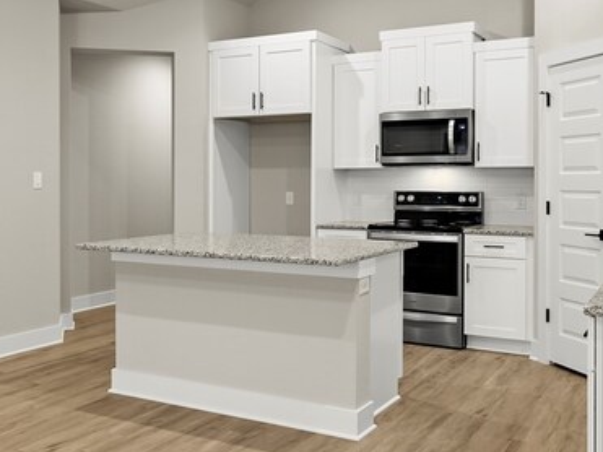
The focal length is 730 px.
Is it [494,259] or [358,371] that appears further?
[494,259]

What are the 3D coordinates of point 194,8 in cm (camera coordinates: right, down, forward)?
(-92, -185, 609)

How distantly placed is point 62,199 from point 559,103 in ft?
13.7

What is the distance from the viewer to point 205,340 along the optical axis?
3.94 metres

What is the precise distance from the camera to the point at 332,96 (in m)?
6.05

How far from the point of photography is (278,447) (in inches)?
134

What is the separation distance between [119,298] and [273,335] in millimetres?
1056

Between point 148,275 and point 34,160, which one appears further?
point 34,160

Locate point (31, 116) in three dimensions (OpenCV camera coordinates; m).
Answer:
(-1.97, -0.80, 5.24)

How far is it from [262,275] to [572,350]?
88.2 inches

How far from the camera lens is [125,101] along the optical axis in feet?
24.0

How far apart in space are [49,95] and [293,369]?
9.90ft

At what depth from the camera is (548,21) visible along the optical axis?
484 centimetres

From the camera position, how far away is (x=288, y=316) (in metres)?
3.69

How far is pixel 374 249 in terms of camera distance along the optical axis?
3.64 metres

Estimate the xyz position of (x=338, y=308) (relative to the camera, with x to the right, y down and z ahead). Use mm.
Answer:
(179, 394, 3543)

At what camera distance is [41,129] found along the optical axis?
5.32 metres

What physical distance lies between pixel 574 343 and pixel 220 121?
3329 mm

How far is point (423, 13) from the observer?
6038mm

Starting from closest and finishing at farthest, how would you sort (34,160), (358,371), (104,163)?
(358,371) → (34,160) → (104,163)

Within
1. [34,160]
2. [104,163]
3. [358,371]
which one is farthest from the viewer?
[104,163]

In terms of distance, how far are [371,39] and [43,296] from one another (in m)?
3.43

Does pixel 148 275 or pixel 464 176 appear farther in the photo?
pixel 464 176
